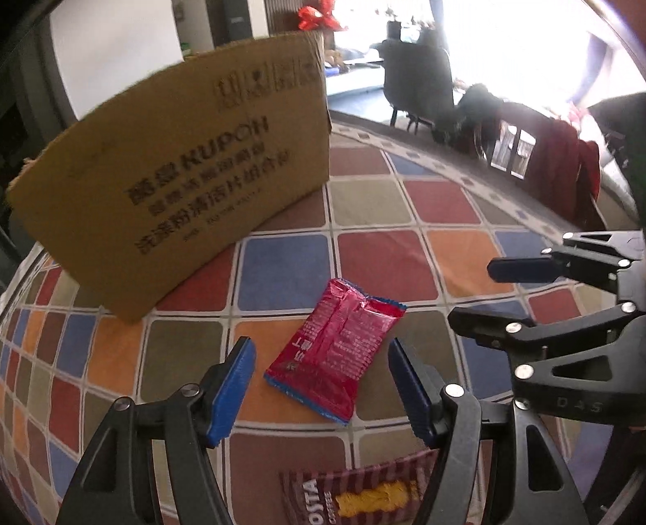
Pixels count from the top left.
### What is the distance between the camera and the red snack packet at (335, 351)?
5.1 inches

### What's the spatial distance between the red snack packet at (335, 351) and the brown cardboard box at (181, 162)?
5.6 inches

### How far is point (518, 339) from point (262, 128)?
7.4 inches

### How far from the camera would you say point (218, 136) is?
5.2 inches

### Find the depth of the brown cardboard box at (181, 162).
4.9 inches

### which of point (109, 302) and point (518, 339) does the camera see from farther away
point (109, 302)

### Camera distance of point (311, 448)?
4.4 inches

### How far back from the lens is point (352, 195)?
9.2 inches

